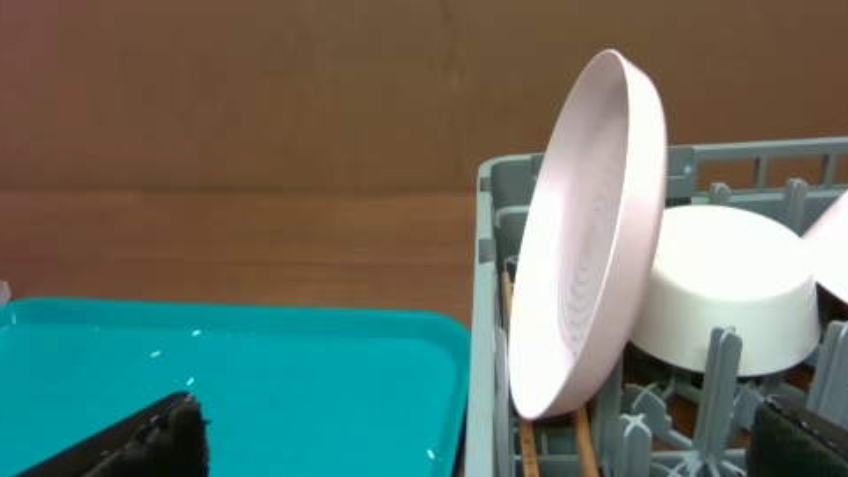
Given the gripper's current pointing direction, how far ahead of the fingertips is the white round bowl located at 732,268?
184 millimeters.

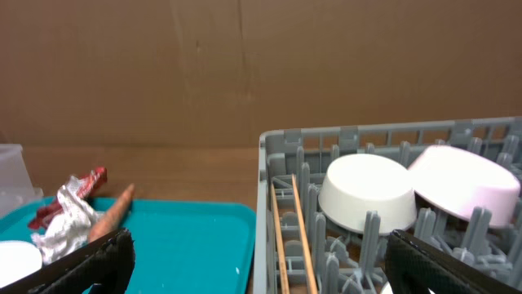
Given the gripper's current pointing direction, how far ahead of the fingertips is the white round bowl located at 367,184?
181 millimeters.

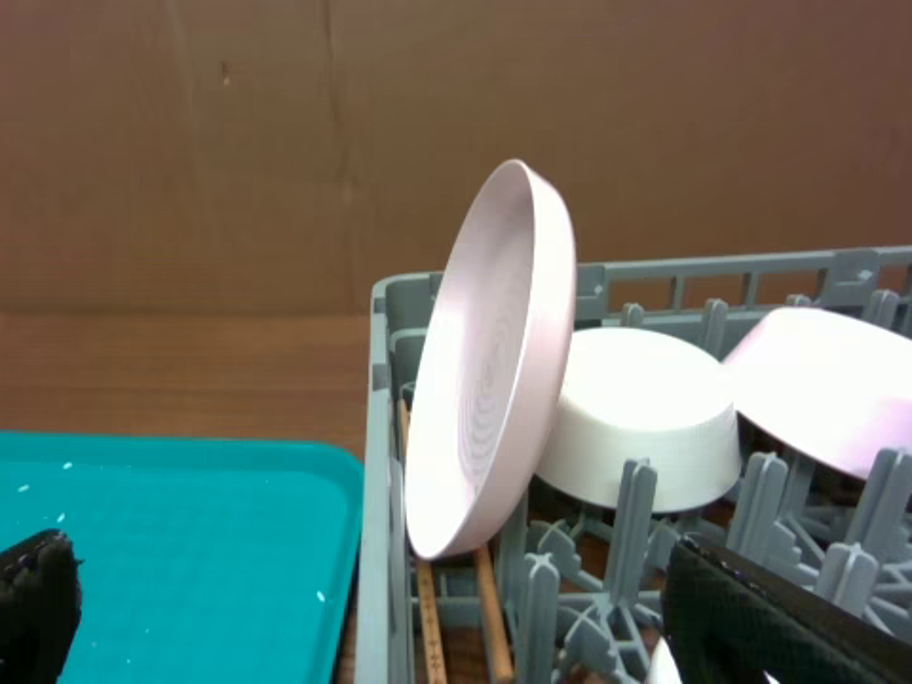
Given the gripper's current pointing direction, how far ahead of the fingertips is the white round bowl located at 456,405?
210 millimeters.

